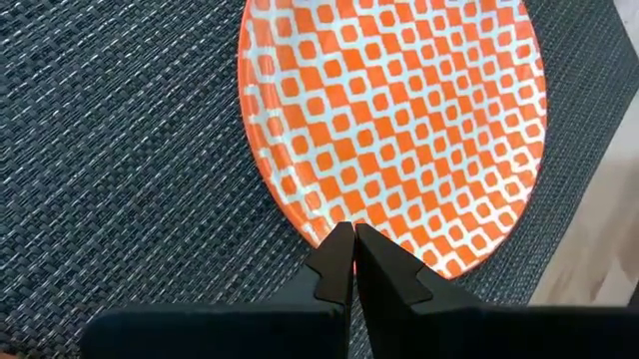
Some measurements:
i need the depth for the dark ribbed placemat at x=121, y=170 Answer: 0.137 m
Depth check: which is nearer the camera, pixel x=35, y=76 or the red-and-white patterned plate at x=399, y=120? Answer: pixel x=35, y=76
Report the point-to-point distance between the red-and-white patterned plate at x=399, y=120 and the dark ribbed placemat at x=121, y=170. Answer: 0.146 m
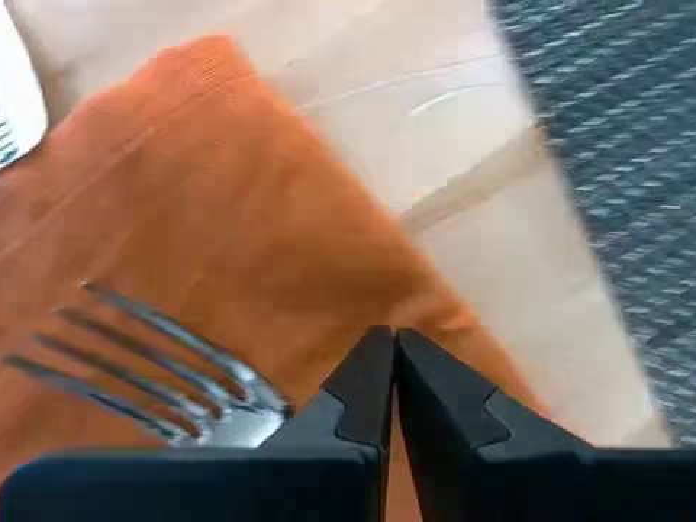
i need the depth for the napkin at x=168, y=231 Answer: 0.110 m
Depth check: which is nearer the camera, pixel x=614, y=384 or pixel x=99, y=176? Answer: pixel x=99, y=176
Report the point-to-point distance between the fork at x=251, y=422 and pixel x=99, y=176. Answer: 0.068 m
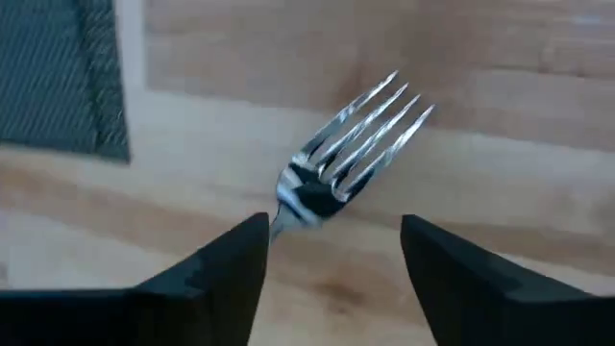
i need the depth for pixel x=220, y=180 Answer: 0.149 m
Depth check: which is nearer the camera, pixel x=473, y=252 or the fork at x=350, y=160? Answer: pixel x=473, y=252
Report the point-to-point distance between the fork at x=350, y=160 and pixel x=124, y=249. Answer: 0.143 m
